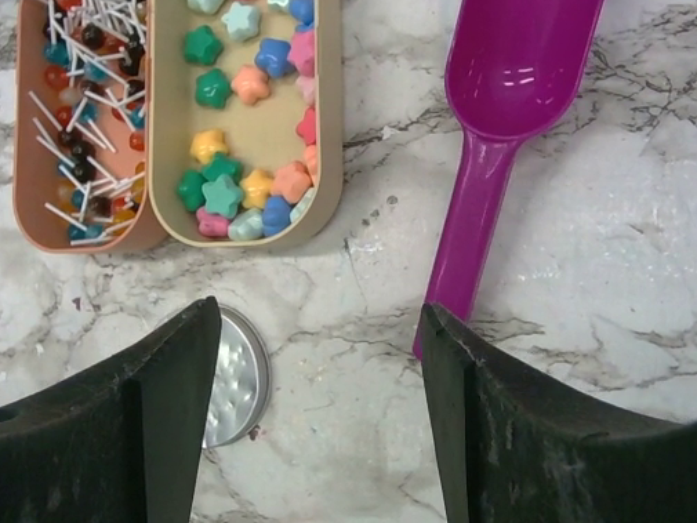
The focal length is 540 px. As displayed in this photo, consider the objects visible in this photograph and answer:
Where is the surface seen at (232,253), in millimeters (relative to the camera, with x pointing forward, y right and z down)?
(324, -70, -5)

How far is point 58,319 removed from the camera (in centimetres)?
36.5

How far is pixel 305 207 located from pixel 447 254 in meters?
0.078

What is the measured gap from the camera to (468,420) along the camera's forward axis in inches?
3.53

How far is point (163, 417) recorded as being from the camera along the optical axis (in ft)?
0.334

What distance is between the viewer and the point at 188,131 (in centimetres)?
31.9

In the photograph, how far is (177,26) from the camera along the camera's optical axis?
0.311m

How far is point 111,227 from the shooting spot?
13.14 inches

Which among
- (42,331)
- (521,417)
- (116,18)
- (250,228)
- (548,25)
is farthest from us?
(42,331)

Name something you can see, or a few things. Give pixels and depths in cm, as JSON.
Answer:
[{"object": "purple scoop", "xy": [521, 62], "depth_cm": 24.7}, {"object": "beige oval tray", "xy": [163, 131], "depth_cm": 30.0}, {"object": "candies", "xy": [254, 90], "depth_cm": 30.4}]

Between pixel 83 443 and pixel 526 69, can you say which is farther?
pixel 526 69

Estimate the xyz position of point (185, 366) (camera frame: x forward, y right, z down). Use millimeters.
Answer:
(116, -35, 22)

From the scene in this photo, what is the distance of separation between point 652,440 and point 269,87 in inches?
11.83

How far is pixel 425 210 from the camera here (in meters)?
0.288

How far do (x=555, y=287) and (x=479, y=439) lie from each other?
0.657 feet

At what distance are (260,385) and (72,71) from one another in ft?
0.777

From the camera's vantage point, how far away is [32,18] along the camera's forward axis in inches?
13.10

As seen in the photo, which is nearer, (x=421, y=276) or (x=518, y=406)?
(x=518, y=406)
